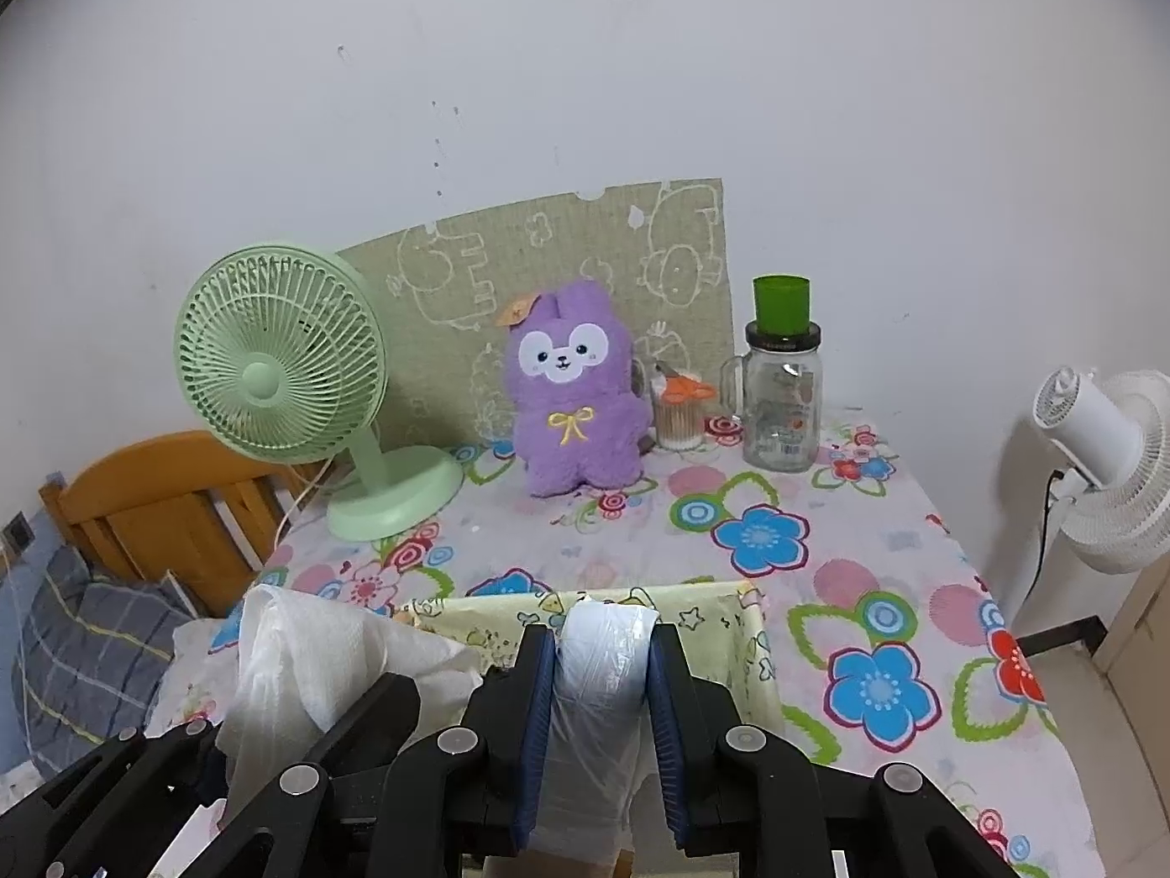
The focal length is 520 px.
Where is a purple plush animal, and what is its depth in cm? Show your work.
Position in the image: (581, 423)
Endpoints: (509, 396), (630, 380)
Apparent span = sqrt((630 - 509)^2 + (396 - 380)^2) = 122 px
Actual span ≈ 12.2 cm
Distance from the camera = focal length * actual span / apparent span = 520 * 12.2 / 122 = 52.0 cm
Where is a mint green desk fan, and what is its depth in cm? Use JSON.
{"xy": [282, 361], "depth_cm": 35.2}
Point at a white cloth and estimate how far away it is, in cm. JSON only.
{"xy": [310, 654], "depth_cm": 10.3}
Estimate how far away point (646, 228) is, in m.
0.491
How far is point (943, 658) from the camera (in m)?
0.286
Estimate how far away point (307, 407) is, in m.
0.384
